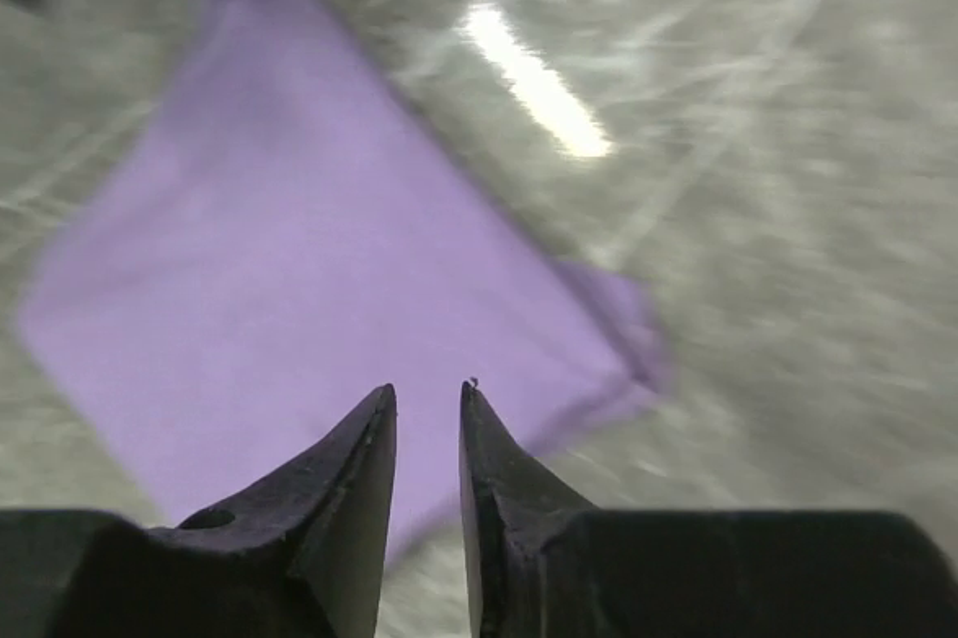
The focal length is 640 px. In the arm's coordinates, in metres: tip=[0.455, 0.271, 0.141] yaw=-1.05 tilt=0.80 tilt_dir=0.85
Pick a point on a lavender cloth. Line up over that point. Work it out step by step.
Lavender cloth: at (284, 253)
Going straight down, the gripper lands at: (538, 329)
Gap right in the picture ≈ -0.119 m
Gap up in the picture ≈ 0.031 m
Picture right, in the arm's axes = (cos(yaw), sin(yaw)) = (cos(-1.05), sin(-1.05)) = (0.498, -0.867)
Picture up, in the arm's axes = (-sin(yaw), cos(yaw)) = (0.867, 0.498)
Move = gap right × picture right + gap up × picture up = -0.119 × (0.498, -0.867) + 0.031 × (0.867, 0.498) = (-0.032, 0.119) m
Goal = tip + move = (0.455, 0.271) + (-0.032, 0.119) = (0.423, 0.390) m
Distance to move = √((-0.032)² + 0.119²) = 0.123 m
Lined up to begin with (within 0.02 m)? 0.123 ≥ 0.02, so no
